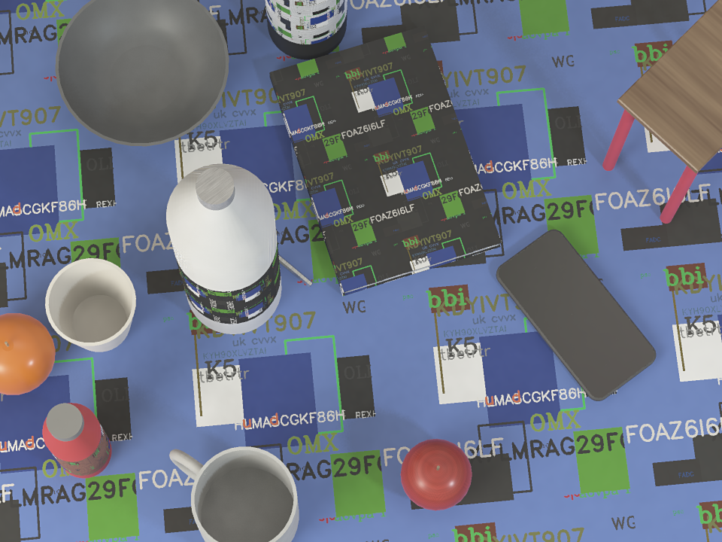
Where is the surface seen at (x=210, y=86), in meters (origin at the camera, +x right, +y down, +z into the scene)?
(-0.141, -0.172, 1.922)

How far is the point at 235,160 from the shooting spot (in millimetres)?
1926

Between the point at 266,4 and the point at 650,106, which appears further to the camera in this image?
the point at 266,4

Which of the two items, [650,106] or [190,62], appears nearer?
[650,106]

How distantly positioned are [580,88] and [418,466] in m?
0.408

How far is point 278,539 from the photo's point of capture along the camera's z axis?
5.714ft

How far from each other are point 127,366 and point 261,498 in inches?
6.84

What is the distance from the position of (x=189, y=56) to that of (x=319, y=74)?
0.410 feet

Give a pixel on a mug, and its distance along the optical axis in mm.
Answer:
(241, 496), 1839 mm

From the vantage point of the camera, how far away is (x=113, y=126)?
75.41 inches

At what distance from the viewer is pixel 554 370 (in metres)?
1.877

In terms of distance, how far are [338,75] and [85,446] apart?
1.440ft

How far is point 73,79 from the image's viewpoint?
6.295ft

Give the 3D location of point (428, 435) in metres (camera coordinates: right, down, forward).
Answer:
(0.061, 0.149, 1.860)

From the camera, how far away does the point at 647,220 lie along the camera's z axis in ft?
6.284

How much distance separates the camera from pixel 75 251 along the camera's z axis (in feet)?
6.236

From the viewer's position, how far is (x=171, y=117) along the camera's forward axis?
6.327 ft
